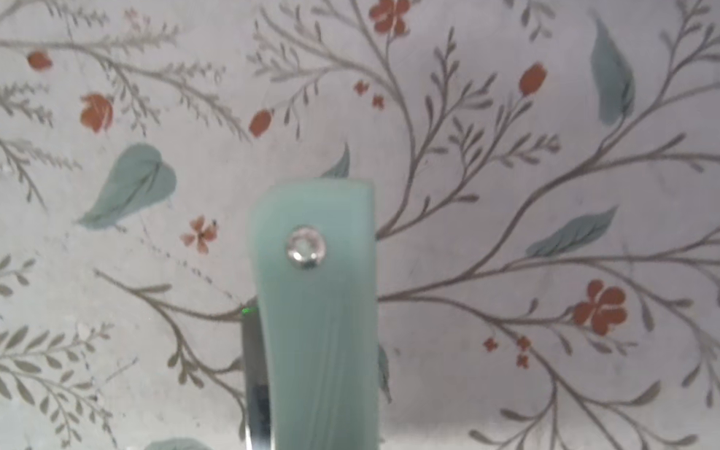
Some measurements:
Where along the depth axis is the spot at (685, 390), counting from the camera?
15.4cm
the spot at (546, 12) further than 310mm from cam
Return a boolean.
False
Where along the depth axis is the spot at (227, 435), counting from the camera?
14.6cm
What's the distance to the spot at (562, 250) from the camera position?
15.8cm
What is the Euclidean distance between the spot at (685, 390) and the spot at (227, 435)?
14.2cm
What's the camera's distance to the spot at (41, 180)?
15.3cm
